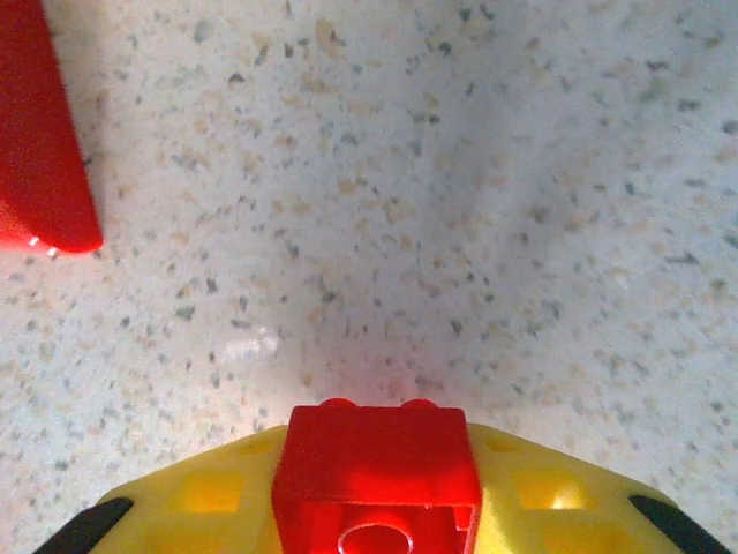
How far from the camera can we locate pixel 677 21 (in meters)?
0.064

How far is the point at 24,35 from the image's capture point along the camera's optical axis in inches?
2.69

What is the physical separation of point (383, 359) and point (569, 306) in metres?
0.039

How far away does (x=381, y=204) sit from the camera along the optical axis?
0.081 m

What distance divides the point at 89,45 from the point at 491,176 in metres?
0.070

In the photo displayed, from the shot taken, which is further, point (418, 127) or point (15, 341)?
point (15, 341)

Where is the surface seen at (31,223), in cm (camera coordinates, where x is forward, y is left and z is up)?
(7.3, 5.5, 0.9)

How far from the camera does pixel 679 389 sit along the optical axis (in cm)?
9.3

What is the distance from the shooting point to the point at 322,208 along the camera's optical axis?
0.082m

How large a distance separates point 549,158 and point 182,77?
6.2 cm

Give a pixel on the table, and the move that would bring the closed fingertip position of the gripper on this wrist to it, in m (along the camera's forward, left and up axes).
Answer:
(484, 231), offset (-0.012, -0.019, 0.044)

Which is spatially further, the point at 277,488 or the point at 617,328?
the point at 617,328

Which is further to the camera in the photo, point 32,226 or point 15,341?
point 15,341

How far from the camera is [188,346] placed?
10.0 centimetres

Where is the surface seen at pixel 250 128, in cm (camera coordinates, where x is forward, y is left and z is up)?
(7.7, 2.0, 2.6)

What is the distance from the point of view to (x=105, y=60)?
74 millimetres

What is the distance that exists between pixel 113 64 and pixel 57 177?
21 mm

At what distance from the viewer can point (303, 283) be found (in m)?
0.090
